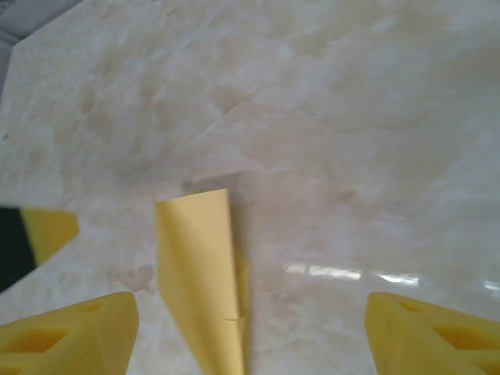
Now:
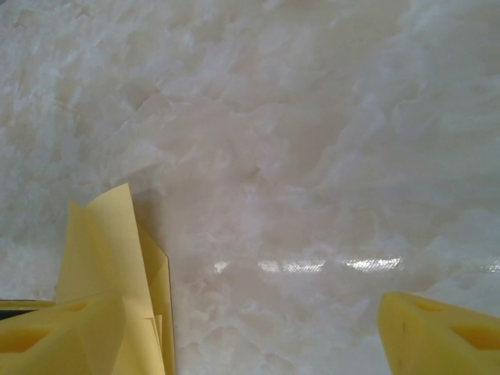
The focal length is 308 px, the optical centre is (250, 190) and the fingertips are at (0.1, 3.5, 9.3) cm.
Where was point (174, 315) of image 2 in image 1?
[251, 319]
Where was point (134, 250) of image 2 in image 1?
[223, 252]
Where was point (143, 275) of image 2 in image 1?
[230, 276]
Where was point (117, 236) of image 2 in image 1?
[206, 238]
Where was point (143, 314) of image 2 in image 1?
[227, 315]
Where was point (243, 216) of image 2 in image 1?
[334, 235]
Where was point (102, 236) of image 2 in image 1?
[190, 235]
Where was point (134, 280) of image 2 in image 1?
[219, 282]
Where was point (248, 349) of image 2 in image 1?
[326, 364]
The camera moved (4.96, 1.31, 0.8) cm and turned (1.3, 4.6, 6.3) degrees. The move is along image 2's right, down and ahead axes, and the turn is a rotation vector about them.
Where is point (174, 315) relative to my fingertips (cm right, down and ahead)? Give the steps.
In image 1: (251, 319)
Lens distortion: small
Corrected for the turn = (251, 319) rotated by (-1.3, -4.6, -6.3) degrees = (241, 328)
Parallax in x = 241 − 174 = 67 px
Pixels from centre = 241 − 250 = -9 px
Depth = (focal length × move right − pixels from centre × move ahead) / parallax = (308 × 4.96 − (-9) × 0.8) / 67 = (1527.68 − (-7.2)) / 67 = 1534.88 / 67 = 22.9 cm
Right of the camera = (x − centre x) × depth / focal length = (174 − 250) × 22.9 / 308 = -5.7 cm
Down from the camera = (y − centre y) × depth / focal length = (315 − 190) × 22.9 / 308 = 9.3 cm
Offset = (right, down, depth) − fingertips = (-5.7, 9.3, 22.9) − (0.1, 3.5, 9.3) = (-5.8, 5.8, 13.6) cm
If I closed now, would that point be between the fingertips? no
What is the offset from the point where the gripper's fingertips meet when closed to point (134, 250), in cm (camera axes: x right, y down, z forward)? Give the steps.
In image 1: (223, 252)
Lens distortion: small
Corrected for the turn = (223, 252) rotated by (-1.3, -4.6, -6.3) degrees = (205, 264)
Parallax in x = 205 − 134 = 71 px
Pixels from centre = 205 − 250 = -45 px
Depth = (focal length × move right − pixels from centre × move ahead) / parallax = (308 × 4.96 − (-45) × 0.8) / 71 = (1527.68 − (-36)) / 71 = 1563.68 / 71 = 22.0 cm
Right of the camera = (x − centre x) × depth / focal length = (134 − 250) × 22.0 / 308 = -8.3 cm
Down from the camera = (y − centre y) × depth / focal length = (250 − 190) × 22.0 / 308 = 4.3 cm
Offset = (right, down, depth) − fingertips = (-8.3, 4.3, 22.0) − (0.1, 3.5, 9.3) = (-8.4, 0.8, 12.7) cm
If I closed now, would that point be between the fingertips? no
